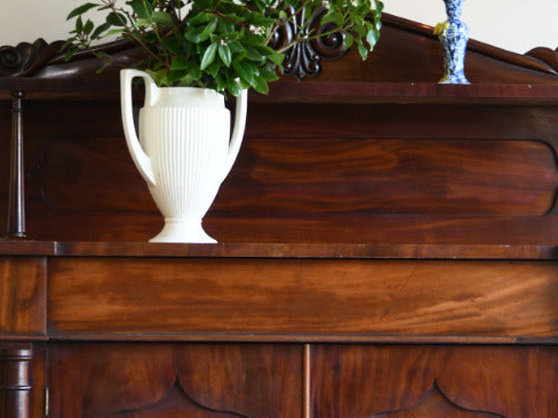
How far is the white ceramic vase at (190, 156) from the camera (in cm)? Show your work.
Opposite edges: (183, 86), (183, 243)
Real span ≈ 29.5 cm
Apparent span = 243 − 86 = 157 px
Focal length ≈ 1160 px
Depth = focal length × real span / apparent span = 1160 × 29.5 / 157 = 218.0 cm
